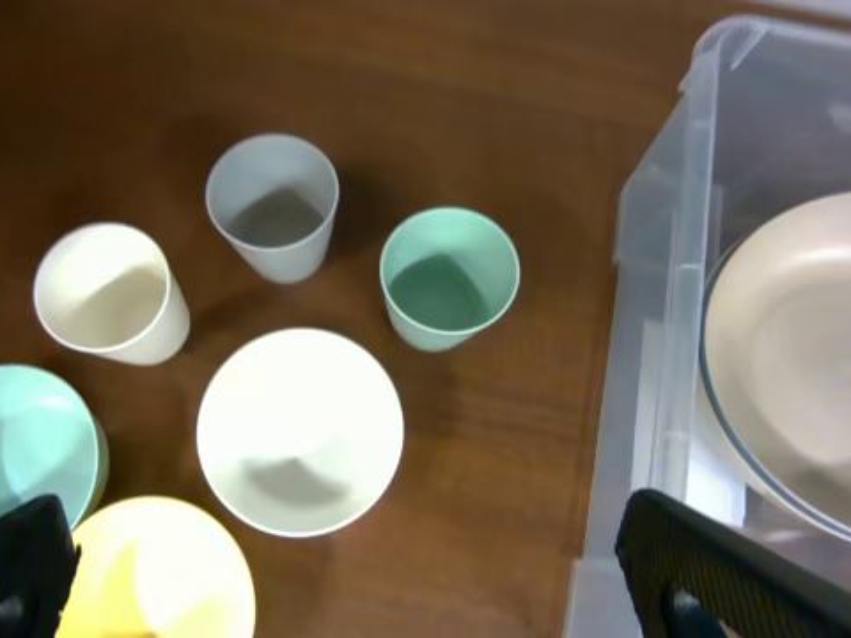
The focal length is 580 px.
1. Tell me how much farther the gripper must advance to line up with the green cup located at (451, 264).
[a] 0.15 metres
[b] 0.30 metres
b
2. In the wrist view, how should the gripper be shifted to sit in line with the yellow bowl located at (163, 578)?
[a] 0.12 metres right / 0.23 metres up
[b] 0.12 metres left / 0.23 metres up
[c] 0.12 metres left / 0.23 metres down
[d] 0.12 metres right / 0.23 metres down
c
3. Ignoring left-right and up-down, how far ahead of the fingers along the gripper's pointing direction is the yellow bowl located at (163, 578)?
[a] 0.10 metres
[b] 0.18 metres
b
4. Please estimate how far the white bowl located at (302, 408) lies ahead of the gripper tips along its pointing axis.
[a] 0.25 metres
[b] 0.42 metres
a
5. For the white cup located at (112, 311), what's the left/right correction for the gripper?
[a] 0.16 metres left
[b] 0.16 metres right
a
